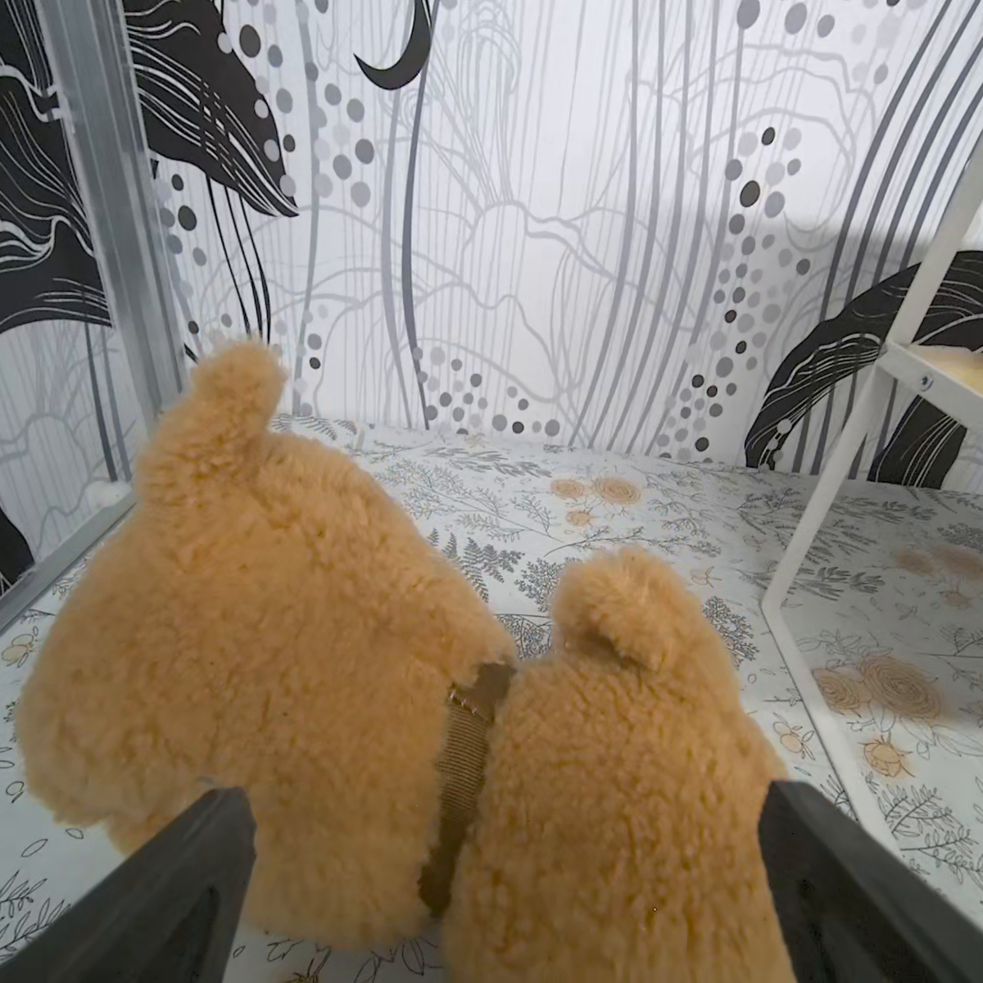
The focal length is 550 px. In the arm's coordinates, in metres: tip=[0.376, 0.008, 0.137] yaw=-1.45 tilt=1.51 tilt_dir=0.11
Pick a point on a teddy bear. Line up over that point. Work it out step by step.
Teddy bear: at (298, 637)
Going straight down, the gripper lands: below the picture
Offset right in the picture: about -0.050 m
Offset up in the picture: about 0.051 m
Picture right, in the arm's axes = (cos(yaw), sin(yaw)) = (cos(-1.45), sin(-1.45)) = (0.121, -0.993)
Picture up, in the arm's axes = (-sin(yaw), cos(yaw)) = (0.993, 0.121)
Move = offset right * picture right + offset up * picture up = -0.050 * (0.121, -0.993) + 0.051 * (0.993, 0.121) = (0.045, 0.056) m
New position = tip + move = (0.376, 0.008) + (0.045, 0.056) = (0.421, 0.064) m
Distance to move = sqrt(0.045^2 + 0.056^2) = 0.072 m
Lined up already (within 0.02 m)? 0.072 >= 0.02, so no
